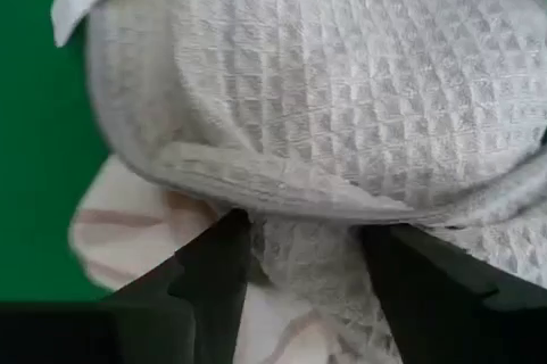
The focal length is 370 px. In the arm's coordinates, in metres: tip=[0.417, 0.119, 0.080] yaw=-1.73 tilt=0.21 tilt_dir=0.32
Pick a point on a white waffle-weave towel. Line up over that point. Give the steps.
White waffle-weave towel: at (363, 91)
Where the gripper would land: (313, 223)
Offset right in the picture ≈ 0.012 m
Offset up in the picture ≈ 0.038 m
Picture right, in the arm's axes = (cos(yaw), sin(yaw)) = (cos(-1.73), sin(-1.73)) = (-0.159, -0.987)
Picture up, in the arm's axes = (-sin(yaw), cos(yaw)) = (0.987, -0.159)
Move = offset right × picture right + offset up × picture up = 0.012 × (-0.159, -0.987) + 0.038 × (0.987, -0.159) = (0.036, -0.018) m
Target = tip + move = (0.417, 0.119) + (0.036, -0.018) = (0.453, 0.101) m
Distance to move = √(0.036² + (-0.018)²) = 0.040 m
Already lined up (within 0.02 m)? 0.040 ≥ 0.02, so no
